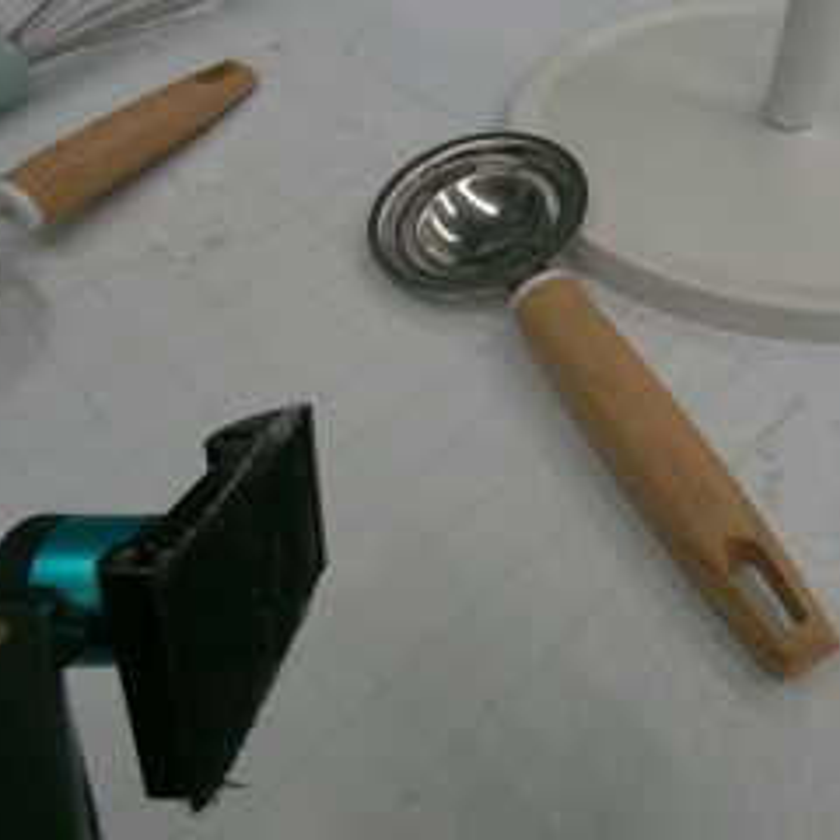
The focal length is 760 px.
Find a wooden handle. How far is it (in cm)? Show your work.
Location: (670, 470)
Edges: (530, 281), (810, 662)
Apparent size = √((810 - 530)² + (662 - 281)²) = 473 px
Actual size ≈ 11.9 cm
Distance from the camera = focal length · actual size / apparent size = 760 · 11.9 / 473 = 19.1 cm
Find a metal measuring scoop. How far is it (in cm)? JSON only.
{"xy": [477, 208], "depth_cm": 25.1}
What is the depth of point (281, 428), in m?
0.09
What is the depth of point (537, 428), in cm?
20.8
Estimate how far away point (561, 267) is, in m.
0.25
